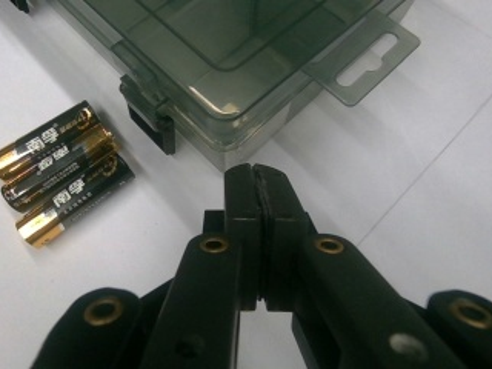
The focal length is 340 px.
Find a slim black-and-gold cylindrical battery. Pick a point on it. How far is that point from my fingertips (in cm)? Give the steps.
Where the fingertips would meet: at (251, 204), depth ≈ 11.2 cm
Slim black-and-gold cylindrical battery: at (43, 176), depth ≈ 13.4 cm
Forward = object depth − fingertip depth = 13.4 − 11.2 = 2.2 cm
Right of the fingertips ≈ -8.2 cm
Down from the fingertips ≈ -1.0 cm
Total distance = √(forward² + right² + down²) = √(2.2² + (-8.2)² + (-1.0)²) = 8.5 cm
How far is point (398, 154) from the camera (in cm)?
14.6
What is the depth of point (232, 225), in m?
0.075
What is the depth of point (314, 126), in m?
0.152
